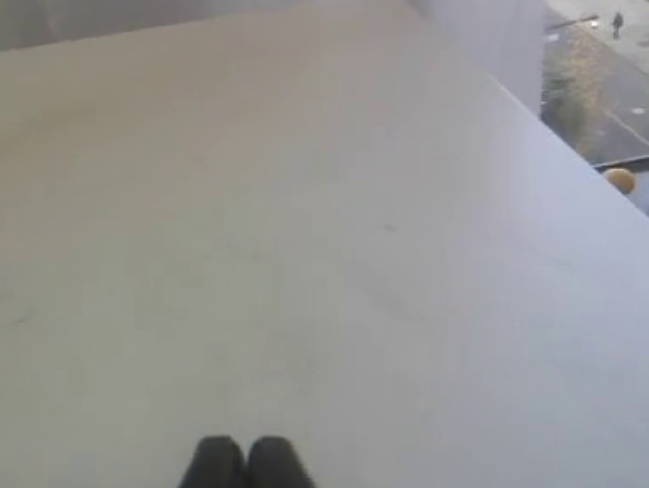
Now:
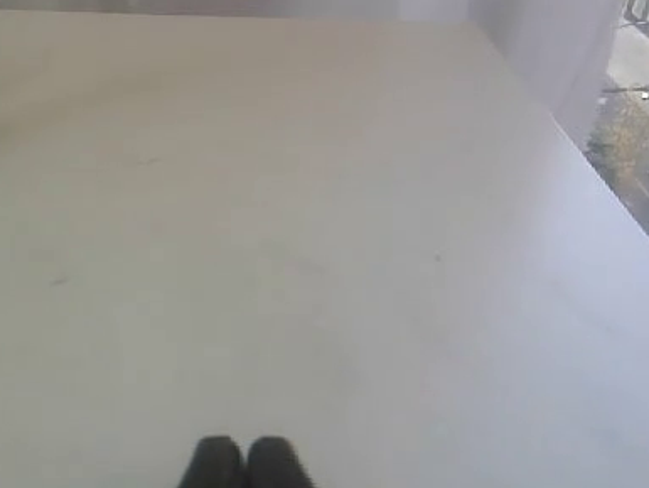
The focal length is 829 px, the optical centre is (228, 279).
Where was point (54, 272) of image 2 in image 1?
[7, 313]
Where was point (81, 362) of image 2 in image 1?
[43, 397]
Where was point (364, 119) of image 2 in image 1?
[294, 104]
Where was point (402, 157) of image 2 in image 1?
[334, 135]
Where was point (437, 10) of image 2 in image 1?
out of view
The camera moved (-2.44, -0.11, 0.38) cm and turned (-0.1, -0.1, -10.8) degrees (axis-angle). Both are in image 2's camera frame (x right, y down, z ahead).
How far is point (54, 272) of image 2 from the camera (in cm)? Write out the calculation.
In image 1: (7, 313)
Lens distortion: small
With the camera's turn undone = (7, 313) rotated by (0.1, 0.1, 10.8) degrees = (6, 270)
Disparity in x = 6 − 54 = -48 px
Pixels from centre = 6 − 228 = -222 px
Depth = (focal length × move right − pixels from centre × move ahead) / disparity = (829 × (-2.44) − (-222) × 0.38) / (-48) = (-2022.76 − (-84.36)) / (-48) = -1938.4 / (-48) = 40.4 cm
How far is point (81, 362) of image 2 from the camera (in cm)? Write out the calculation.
In image 1: (43, 397)
Lens distortion: small
With the camera's turn undone = (43, 397) rotated by (0.1, 0.1, 10.8) degrees = (26, 359)
Disparity in x = 26 − 81 = -55 px
Pixels from centre = 26 − 228 = -202 px
Depth = (focal length × move right − pixels from centre × move ahead) / disparity = (829 × (-2.44) − (-202) × 0.38) / (-55) = (-2022.76 − (-76.76)) / (-55) = -1946 / (-55) = 35.4 cm
